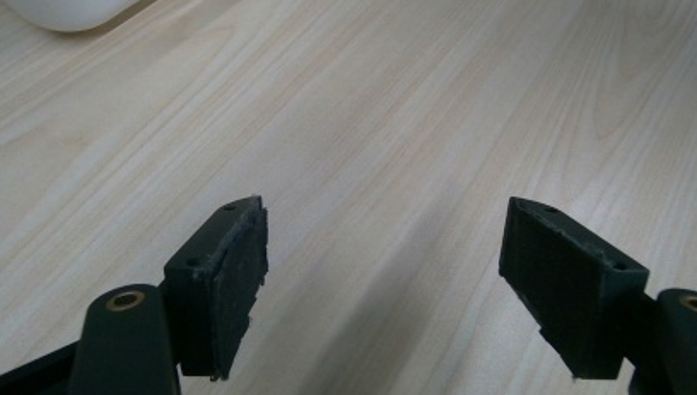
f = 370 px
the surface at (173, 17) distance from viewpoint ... 7 inches
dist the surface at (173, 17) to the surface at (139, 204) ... 4 inches
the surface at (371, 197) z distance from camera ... 6 inches
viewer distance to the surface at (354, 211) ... 6 inches
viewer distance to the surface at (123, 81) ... 6 inches
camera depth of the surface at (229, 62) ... 7 inches
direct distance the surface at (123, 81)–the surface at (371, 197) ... 5 inches
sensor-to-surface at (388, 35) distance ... 7 inches
